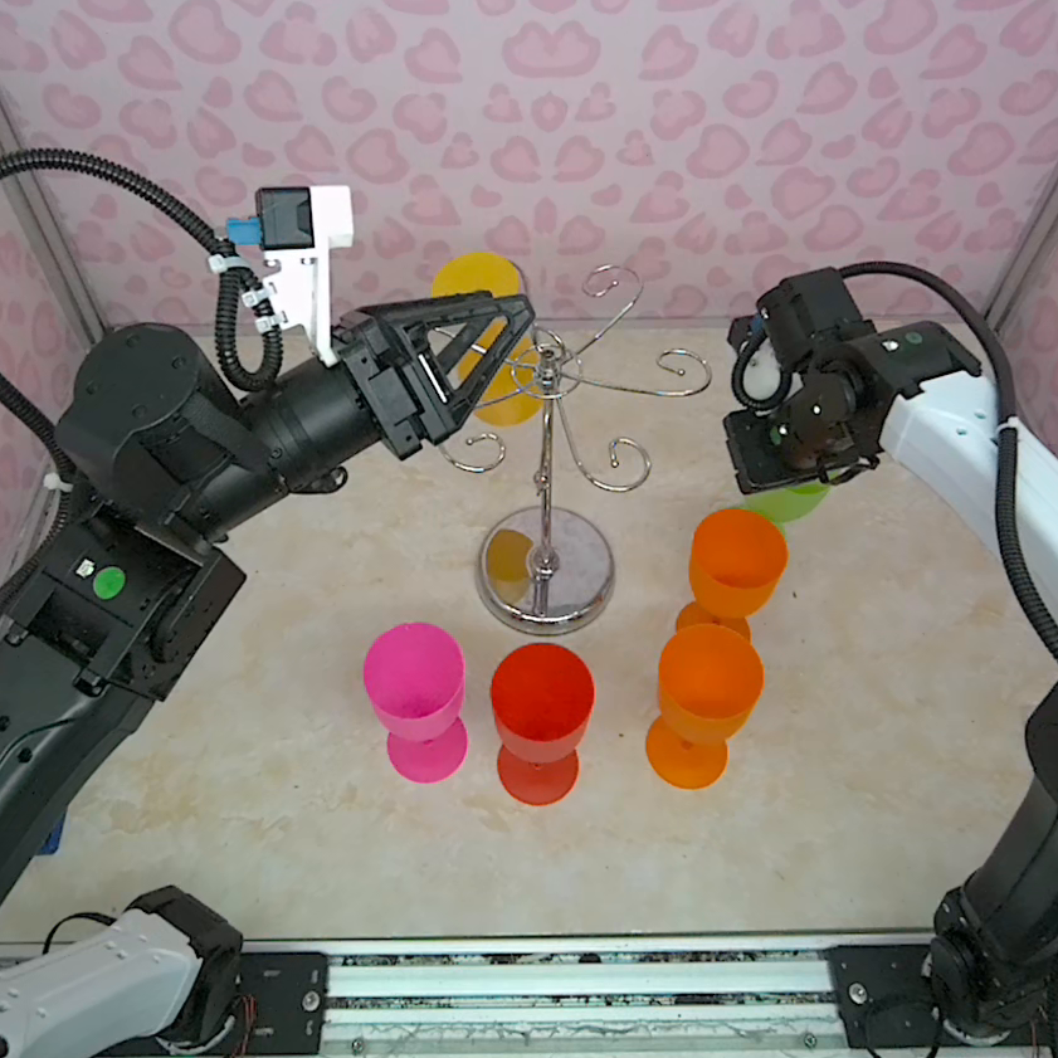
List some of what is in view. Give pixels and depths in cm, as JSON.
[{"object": "pink plastic wine glass", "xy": [417, 678], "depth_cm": 79.3}, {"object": "red plastic wine glass", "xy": [542, 696], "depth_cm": 76.1}]
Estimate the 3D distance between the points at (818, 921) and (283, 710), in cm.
51.1
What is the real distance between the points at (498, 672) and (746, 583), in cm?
23.1
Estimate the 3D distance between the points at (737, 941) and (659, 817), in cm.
11.2
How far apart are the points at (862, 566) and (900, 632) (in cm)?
7.9
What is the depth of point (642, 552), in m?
1.018
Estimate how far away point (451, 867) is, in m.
0.818
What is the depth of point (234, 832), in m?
0.839
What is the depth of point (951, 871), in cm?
81.6
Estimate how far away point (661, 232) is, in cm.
116.1
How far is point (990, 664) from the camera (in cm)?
93.0
